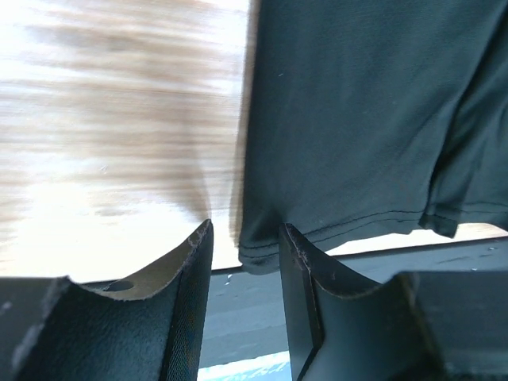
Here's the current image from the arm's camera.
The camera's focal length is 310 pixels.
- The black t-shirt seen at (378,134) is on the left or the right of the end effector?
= right
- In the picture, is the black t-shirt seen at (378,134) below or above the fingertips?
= above
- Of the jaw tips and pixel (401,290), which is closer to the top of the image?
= the jaw tips
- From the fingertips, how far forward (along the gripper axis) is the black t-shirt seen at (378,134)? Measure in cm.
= 3.5
